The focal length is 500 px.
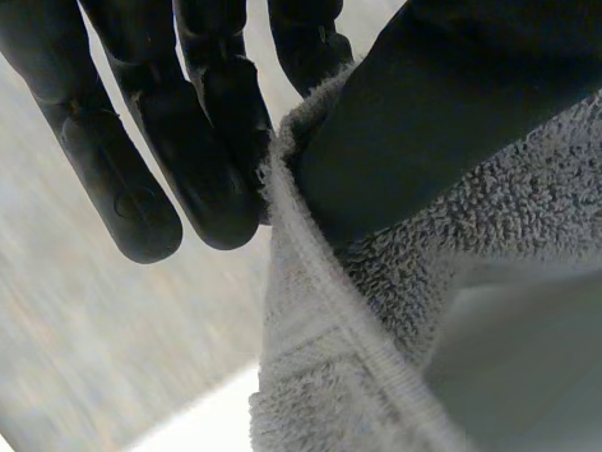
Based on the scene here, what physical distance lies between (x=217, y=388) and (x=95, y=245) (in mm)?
230

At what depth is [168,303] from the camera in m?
0.602

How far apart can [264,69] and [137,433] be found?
1.551 ft

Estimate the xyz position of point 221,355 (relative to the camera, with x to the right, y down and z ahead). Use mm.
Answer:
(-100, 162, 614)

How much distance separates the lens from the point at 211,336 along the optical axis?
0.611 m

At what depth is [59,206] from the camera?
1.894 ft

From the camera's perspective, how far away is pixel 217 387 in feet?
2.006

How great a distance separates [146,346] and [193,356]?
0.192 ft

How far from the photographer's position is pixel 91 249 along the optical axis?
58.4 cm

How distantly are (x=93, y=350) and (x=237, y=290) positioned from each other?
7.39 inches

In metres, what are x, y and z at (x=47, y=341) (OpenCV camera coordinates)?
(-0.302, 0.138, 0.577)

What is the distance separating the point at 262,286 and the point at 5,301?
11.92 inches

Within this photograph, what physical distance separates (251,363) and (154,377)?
120mm

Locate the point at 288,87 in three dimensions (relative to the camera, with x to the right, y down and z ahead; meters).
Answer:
(-0.015, -0.169, 0.625)

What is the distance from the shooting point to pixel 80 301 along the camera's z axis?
583 millimetres

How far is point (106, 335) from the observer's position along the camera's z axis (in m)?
0.589

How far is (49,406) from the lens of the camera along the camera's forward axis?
0.578 meters

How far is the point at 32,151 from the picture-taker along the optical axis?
0.571 metres
